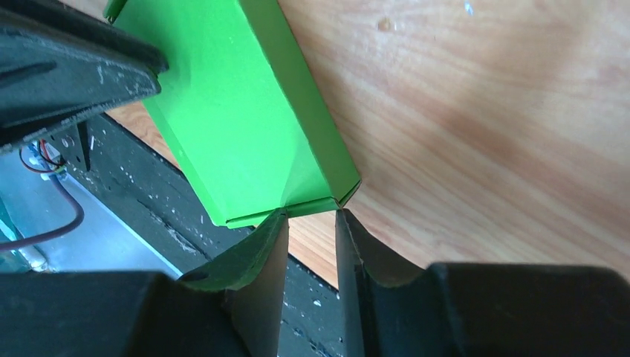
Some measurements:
Question: Please verify whether the lens is less than 200 mm from the surface at (454, 58). Reply YES or NO.
Answer: YES

Question: camera to the surface at (270, 175) longer than camera to the surface at (146, 158)? Reply YES or NO.
Answer: NO

Question: please estimate depth for the surface at (240, 111)
Answer: 137 mm

Question: Checking: how far is the surface at (136, 178) from my camera right now?
Answer: 270 mm

Question: The surface at (239, 190): how much farther than the surface at (162, 323)?
Answer: 127 mm

Question: How far do you reckon the surface at (162, 323) is from the surface at (240, 111)?
Answer: 112 mm

Question: How far is it from the surface at (239, 190) over to the surface at (270, 175)?
Answer: 26 mm

